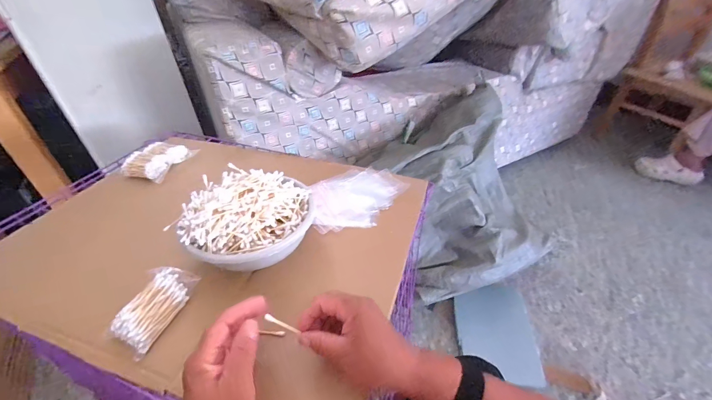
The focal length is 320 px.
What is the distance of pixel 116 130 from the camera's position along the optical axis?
0.963 metres

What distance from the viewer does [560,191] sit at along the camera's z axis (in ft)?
5.096

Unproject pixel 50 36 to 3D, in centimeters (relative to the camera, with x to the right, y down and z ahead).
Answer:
(-77.3, -41.2, 80.3)

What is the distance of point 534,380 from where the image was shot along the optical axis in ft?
2.948

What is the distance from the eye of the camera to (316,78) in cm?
89.5

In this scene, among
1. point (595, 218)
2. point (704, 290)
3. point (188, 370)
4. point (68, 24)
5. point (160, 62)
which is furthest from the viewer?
point (595, 218)

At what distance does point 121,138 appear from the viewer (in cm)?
97.7

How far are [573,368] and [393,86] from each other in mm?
1076

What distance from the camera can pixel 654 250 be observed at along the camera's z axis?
4.280ft

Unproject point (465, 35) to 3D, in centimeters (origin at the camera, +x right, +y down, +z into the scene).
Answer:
(45.3, -68.1, 131.9)

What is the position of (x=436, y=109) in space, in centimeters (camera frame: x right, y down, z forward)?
(29.6, -33.4, 117.3)

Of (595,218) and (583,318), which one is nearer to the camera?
(583,318)

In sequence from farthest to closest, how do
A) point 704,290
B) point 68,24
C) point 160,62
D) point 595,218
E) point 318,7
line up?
point 595,218, point 704,290, point 160,62, point 68,24, point 318,7

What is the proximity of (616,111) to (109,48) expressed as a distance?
2399mm

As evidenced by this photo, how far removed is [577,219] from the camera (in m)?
1.452

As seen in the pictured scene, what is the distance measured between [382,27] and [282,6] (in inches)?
9.90

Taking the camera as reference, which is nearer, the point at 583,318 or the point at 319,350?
the point at 319,350

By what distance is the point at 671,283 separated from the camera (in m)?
1.170

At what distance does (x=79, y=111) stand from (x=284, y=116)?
22.69 inches

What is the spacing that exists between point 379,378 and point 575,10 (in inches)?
53.38

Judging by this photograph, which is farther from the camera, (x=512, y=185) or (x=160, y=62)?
(x=512, y=185)

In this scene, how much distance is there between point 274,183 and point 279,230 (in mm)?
66

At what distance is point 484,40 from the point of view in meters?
1.300
